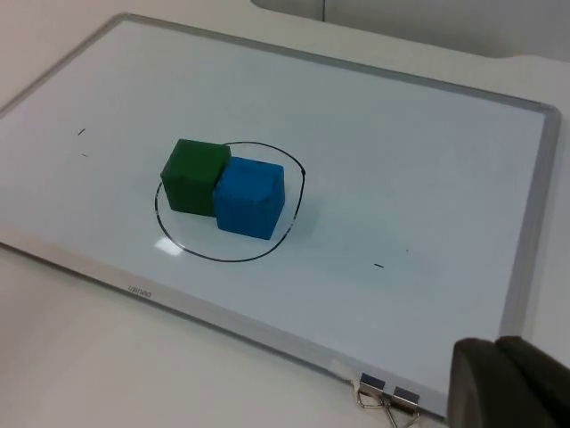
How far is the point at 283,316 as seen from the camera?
437mm

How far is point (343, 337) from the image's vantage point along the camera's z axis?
0.423 m

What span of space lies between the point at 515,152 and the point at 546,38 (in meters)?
0.213

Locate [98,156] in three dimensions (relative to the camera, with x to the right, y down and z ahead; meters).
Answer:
(-0.194, -0.076, 0.570)

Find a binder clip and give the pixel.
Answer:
(387,398)

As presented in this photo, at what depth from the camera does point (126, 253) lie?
0.485 meters

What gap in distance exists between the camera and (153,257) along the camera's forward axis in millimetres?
481

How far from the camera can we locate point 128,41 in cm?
71.8

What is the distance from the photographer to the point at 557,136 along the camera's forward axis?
0.571m

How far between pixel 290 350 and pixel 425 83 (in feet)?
1.241

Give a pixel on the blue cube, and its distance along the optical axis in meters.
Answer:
(250, 196), 0.455 meters

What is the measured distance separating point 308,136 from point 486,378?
1.638ft

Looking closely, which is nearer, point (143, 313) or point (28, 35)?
point (143, 313)

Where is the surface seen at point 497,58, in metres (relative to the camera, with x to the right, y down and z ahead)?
(0.277, -0.222, 0.712)

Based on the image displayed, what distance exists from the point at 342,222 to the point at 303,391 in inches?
6.53

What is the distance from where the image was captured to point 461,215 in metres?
0.502

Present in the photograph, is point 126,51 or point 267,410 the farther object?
point 126,51

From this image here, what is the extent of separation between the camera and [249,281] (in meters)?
0.461

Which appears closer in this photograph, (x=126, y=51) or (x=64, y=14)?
(x=126, y=51)

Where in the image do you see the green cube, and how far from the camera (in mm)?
[195, 175], 473 mm
